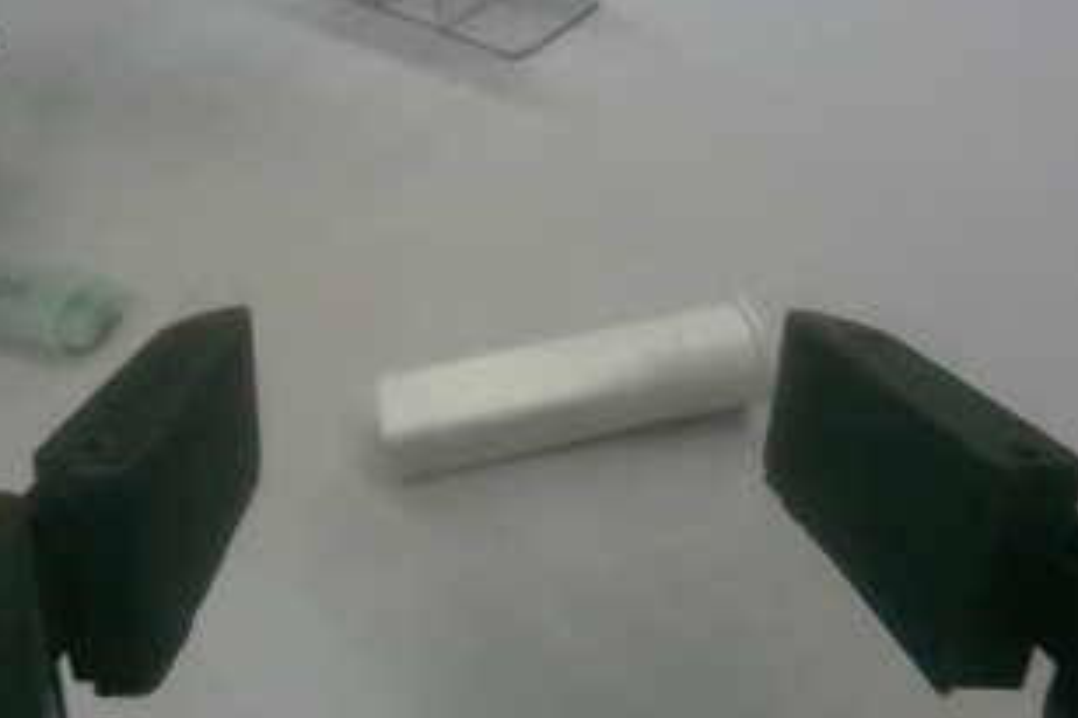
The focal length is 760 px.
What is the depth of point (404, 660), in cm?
15.6
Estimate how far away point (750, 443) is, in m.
0.180
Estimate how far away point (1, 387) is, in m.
0.217
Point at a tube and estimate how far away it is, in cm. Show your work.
Location: (572, 390)
Endpoints: (563, 336), (585, 439)
Size in pixels = √((585 - 563)² + (439 - 336)²) = 105 px
Physical size ≈ 2.4 cm
Depth = focal length × physical size / size in pixels = 760 × 2.4 / 105 = 17.4 cm
